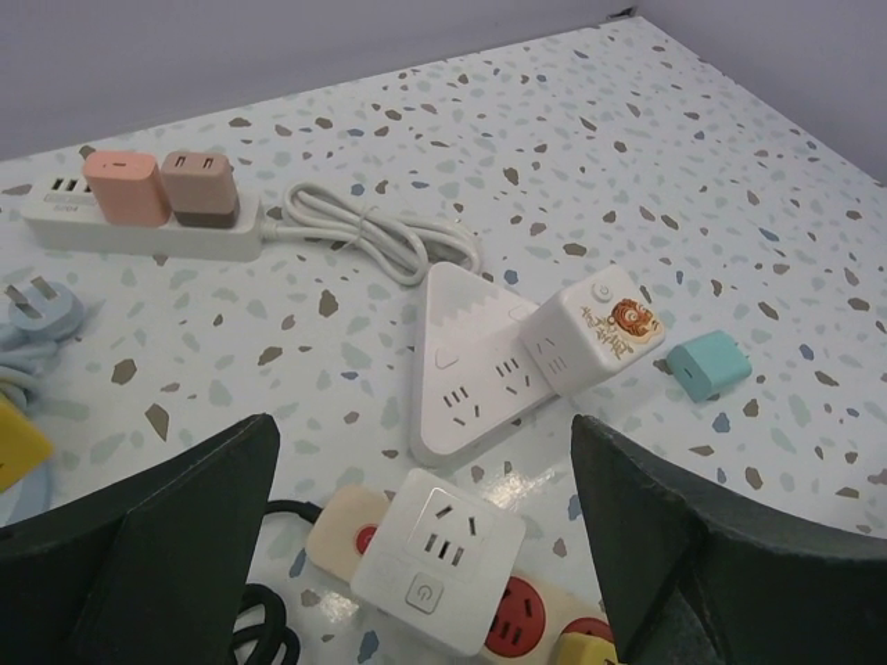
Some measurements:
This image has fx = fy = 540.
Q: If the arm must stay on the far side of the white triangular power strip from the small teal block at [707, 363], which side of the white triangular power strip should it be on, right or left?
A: left
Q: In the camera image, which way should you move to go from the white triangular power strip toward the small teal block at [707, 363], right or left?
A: right
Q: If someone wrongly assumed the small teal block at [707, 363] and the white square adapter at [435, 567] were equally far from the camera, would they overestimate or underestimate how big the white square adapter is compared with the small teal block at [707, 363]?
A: overestimate
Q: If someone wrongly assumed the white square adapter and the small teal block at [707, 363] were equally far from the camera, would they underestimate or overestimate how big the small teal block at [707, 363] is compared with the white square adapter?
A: underestimate
